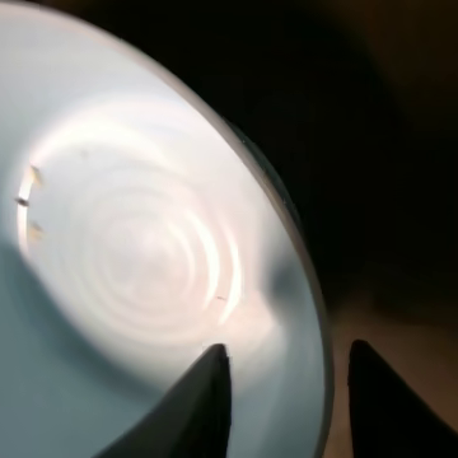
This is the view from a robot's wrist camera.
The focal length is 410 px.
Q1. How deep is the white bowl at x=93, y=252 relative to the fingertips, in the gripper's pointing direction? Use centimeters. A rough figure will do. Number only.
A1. 3

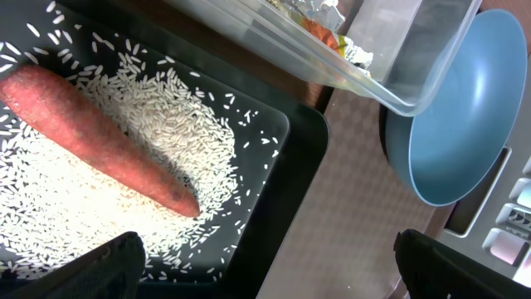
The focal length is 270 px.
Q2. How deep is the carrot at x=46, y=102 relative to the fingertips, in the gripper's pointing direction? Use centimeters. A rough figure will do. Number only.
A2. 5

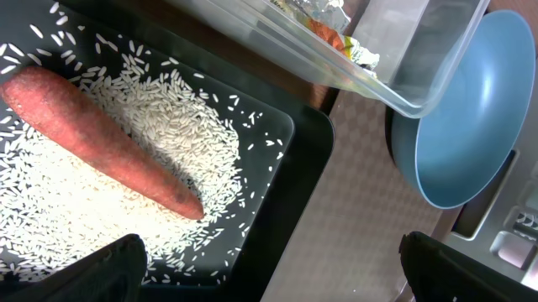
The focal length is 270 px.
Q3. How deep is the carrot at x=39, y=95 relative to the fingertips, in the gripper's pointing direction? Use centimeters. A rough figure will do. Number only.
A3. 5

